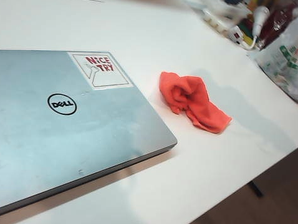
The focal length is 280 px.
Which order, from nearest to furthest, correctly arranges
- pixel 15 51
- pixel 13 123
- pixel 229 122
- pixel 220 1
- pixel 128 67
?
pixel 13 123 < pixel 15 51 < pixel 128 67 < pixel 229 122 < pixel 220 1

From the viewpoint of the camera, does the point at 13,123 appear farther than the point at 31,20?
No

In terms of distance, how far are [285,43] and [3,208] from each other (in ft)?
3.216

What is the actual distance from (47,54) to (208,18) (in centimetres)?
77.4

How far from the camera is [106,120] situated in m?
0.423

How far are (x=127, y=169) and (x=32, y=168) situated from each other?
137 millimetres

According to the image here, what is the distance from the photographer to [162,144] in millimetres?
448

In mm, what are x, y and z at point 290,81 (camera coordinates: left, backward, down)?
(-486, -987, -104)

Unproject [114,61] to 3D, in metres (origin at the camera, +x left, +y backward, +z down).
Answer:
(0.067, -0.546, -0.096)

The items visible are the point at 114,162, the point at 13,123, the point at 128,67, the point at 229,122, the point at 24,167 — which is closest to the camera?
the point at 24,167

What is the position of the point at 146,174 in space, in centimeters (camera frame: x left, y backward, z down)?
(0.3, -41.4, 9.2)

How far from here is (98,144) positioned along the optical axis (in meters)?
0.381

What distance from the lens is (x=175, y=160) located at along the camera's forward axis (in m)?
0.469

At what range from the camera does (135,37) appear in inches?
27.74

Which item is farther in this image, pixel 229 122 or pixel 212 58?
pixel 212 58

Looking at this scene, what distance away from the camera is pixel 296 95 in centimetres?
98.3

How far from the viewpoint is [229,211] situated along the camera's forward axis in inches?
62.68

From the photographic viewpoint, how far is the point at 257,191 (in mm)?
1852

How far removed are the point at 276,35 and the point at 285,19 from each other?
65mm

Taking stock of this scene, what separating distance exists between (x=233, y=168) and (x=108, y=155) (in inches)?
10.71

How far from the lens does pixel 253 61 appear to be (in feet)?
3.538

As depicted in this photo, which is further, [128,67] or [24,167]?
[128,67]

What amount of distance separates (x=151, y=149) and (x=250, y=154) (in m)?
0.281
